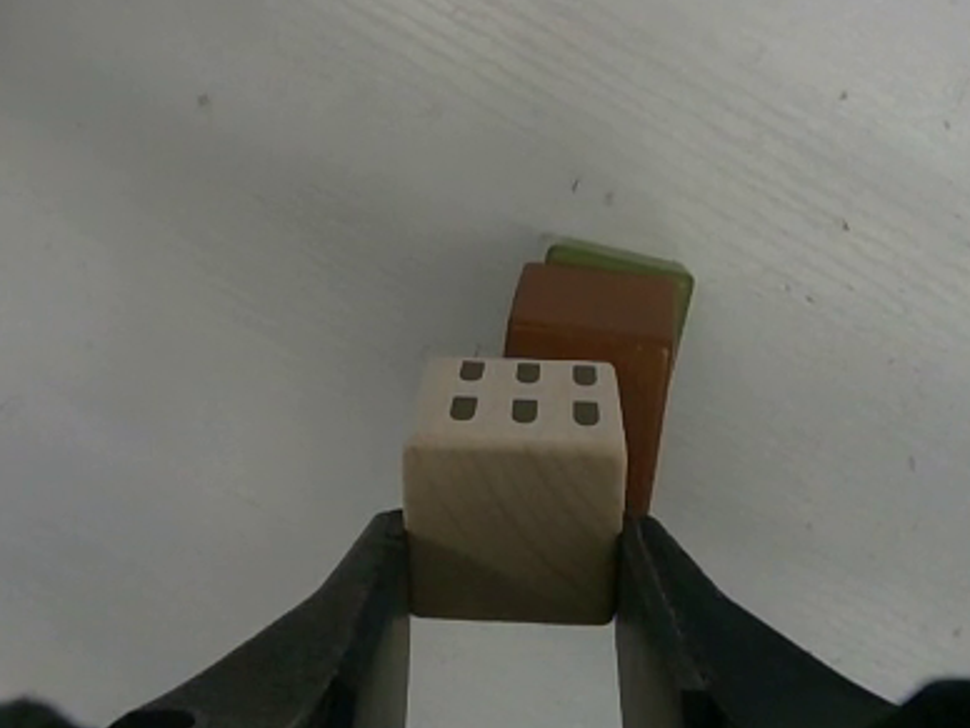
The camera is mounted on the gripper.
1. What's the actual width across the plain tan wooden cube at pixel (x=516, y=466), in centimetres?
3.0 centimetres.
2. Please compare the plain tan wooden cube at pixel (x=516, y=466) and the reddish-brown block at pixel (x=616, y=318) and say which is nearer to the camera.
The plain tan wooden cube.
